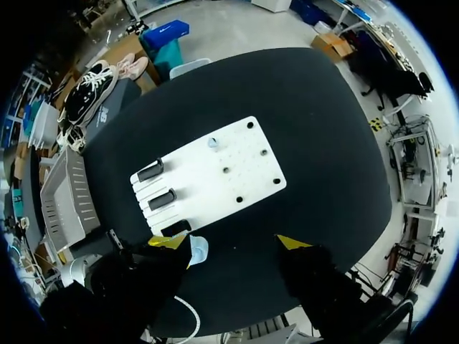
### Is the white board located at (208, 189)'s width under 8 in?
Yes.

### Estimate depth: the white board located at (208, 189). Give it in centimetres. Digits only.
28.5

